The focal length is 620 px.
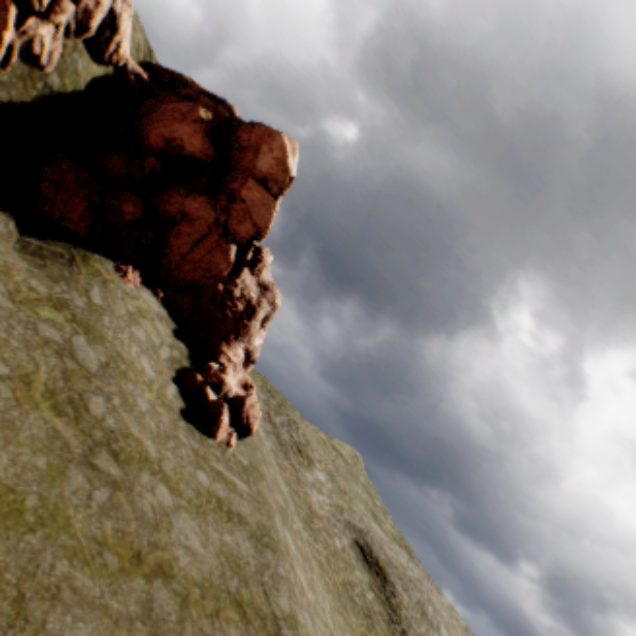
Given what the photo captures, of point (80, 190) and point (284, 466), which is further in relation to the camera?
point (284, 466)

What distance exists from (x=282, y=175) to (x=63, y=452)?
13.9 meters

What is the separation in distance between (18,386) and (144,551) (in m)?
4.71

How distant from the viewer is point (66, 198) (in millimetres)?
21221

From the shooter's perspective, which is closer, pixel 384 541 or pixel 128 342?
pixel 128 342

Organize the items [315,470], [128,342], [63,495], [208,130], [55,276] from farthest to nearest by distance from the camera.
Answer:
[315,470] > [208,130] > [128,342] > [55,276] > [63,495]

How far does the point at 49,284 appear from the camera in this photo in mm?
18396

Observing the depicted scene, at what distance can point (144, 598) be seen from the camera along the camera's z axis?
46.1 feet

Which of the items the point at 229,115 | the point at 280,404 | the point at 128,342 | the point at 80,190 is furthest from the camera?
the point at 280,404

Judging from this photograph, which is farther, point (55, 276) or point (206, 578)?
point (55, 276)

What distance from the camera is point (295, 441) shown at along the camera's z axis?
4944 cm

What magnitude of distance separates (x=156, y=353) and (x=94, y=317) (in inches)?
120

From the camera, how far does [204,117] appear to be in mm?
25003

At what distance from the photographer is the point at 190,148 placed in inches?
956

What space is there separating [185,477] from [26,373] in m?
5.37

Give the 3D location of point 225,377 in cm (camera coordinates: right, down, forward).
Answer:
(-322, 217, 2322)

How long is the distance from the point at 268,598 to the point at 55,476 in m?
7.09

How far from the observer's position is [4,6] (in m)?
18.1

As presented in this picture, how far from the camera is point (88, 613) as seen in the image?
12.6 metres

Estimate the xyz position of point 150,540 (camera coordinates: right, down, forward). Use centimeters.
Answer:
(-390, 530, 1539)

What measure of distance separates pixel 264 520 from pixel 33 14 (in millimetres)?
16529

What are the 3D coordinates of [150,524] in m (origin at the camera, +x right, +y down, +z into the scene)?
(-3.98, 5.03, 15.72)

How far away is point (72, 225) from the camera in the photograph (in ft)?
69.2
